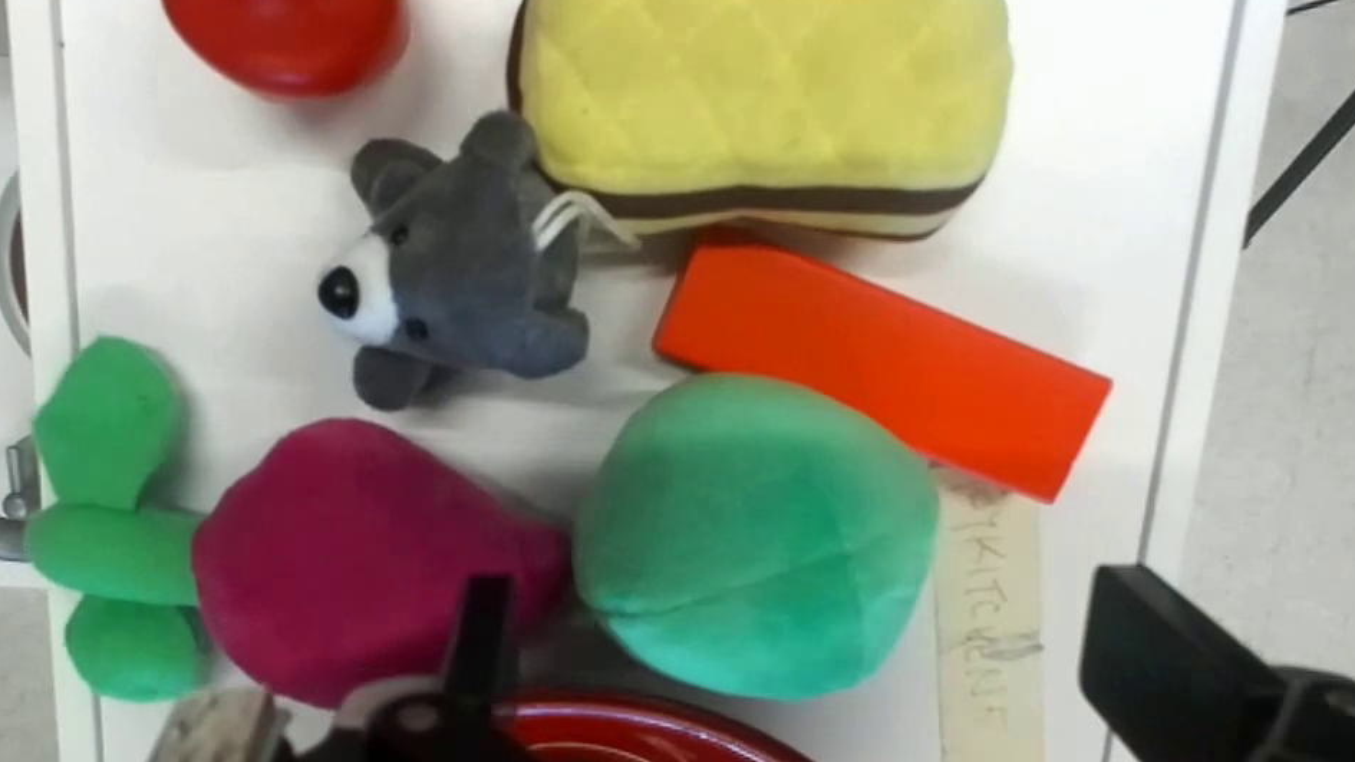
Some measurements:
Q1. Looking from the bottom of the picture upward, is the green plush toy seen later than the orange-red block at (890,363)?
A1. No.

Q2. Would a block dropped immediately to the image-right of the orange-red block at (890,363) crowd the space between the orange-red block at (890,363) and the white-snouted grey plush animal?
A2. No.

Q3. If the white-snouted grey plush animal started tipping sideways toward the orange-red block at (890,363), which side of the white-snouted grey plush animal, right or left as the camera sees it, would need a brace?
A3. Right.

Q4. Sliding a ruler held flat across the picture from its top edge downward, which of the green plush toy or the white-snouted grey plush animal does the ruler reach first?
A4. The white-snouted grey plush animal.

